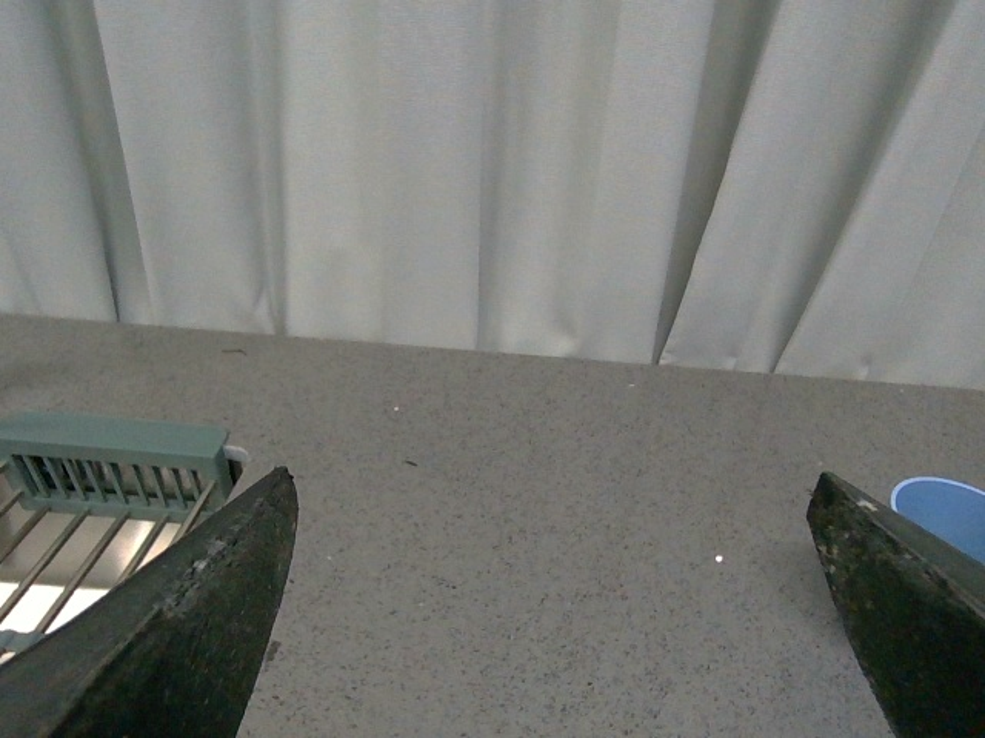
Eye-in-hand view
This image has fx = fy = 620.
in-plane offset from the gripper's centerline to the blue cup at (945, 508)	Right by 28.0 cm and down by 20.0 cm
the blue cup at (945, 508) ahead of fingertips along the gripper's pointing direction	21.6 cm
